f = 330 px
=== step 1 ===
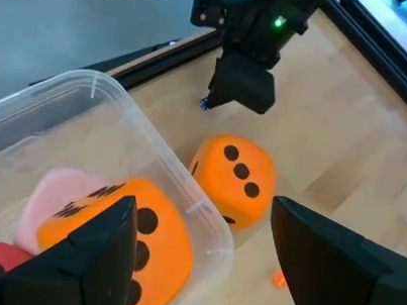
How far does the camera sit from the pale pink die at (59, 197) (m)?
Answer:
0.260 m
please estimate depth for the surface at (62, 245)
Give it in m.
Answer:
0.069 m
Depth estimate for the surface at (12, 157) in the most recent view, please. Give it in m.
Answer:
0.331 m
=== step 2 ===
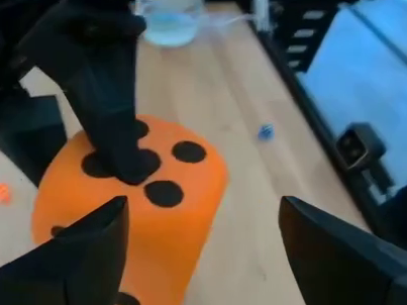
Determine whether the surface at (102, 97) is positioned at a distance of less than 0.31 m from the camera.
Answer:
Yes
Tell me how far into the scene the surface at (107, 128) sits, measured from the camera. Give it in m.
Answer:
0.144 m
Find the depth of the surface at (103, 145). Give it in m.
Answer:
0.144 m
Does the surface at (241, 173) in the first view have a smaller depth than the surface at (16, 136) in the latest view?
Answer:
No
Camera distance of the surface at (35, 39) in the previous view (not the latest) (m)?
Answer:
1.309 m
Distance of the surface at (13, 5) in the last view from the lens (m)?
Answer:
0.136 m
